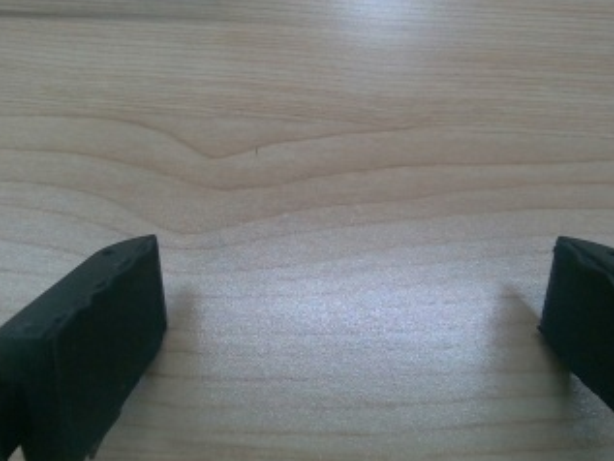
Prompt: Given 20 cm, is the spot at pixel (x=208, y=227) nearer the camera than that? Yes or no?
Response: yes

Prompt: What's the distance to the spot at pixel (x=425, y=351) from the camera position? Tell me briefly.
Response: 12 cm from the camera.

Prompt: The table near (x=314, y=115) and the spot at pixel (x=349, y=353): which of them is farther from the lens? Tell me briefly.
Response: Probably the table near (x=314, y=115).

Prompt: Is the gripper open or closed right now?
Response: It's open

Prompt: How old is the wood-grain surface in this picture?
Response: I can't tell its age from a photo.

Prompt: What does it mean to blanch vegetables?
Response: Boil them briefly, then chill in ice water

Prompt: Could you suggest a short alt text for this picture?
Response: Dark gripper fingers over a wood-grain surface

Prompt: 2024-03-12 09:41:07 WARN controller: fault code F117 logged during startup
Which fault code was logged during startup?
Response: The fault code logged during startup was F117.

